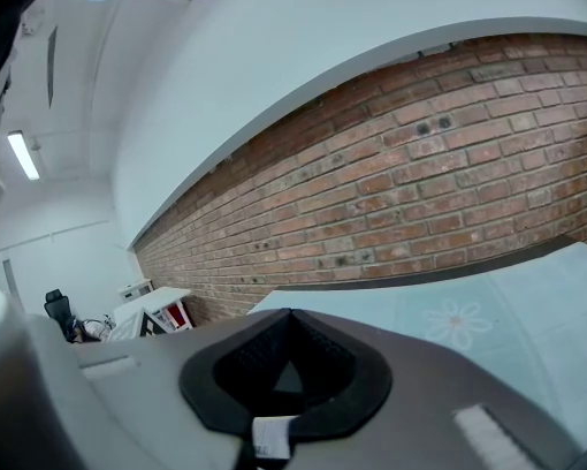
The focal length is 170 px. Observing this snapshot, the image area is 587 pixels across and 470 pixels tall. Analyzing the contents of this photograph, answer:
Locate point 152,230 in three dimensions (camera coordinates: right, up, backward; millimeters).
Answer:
(-1636, 29, -1686)

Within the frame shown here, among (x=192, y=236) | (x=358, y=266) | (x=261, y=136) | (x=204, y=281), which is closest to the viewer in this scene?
(x=358, y=266)

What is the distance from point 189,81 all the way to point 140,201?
1.274 m

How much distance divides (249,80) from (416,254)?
0.815m

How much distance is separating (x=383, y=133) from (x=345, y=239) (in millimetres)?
371

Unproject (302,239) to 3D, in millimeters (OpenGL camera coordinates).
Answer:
(35, -16, -698)

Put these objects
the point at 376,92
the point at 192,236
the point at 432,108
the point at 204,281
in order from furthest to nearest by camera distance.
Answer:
the point at 204,281, the point at 192,236, the point at 376,92, the point at 432,108

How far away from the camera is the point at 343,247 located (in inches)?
24.34

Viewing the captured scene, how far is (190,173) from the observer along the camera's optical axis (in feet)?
2.489

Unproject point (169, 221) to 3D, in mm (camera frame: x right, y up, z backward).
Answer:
(-1085, 106, -1328)

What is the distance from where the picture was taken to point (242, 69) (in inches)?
18.26

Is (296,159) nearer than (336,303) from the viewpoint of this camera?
No

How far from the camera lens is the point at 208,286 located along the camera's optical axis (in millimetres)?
1229

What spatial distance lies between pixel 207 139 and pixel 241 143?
0.157 m

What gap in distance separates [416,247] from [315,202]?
37.3cm

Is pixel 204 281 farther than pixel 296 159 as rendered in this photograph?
Yes

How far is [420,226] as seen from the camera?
0.469 metres

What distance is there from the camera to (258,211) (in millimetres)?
774

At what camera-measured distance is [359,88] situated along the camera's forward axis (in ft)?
1.412

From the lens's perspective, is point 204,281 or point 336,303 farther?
point 204,281

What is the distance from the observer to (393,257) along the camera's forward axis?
21.17 inches

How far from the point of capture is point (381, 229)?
535 millimetres

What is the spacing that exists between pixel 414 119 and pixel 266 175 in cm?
57.2
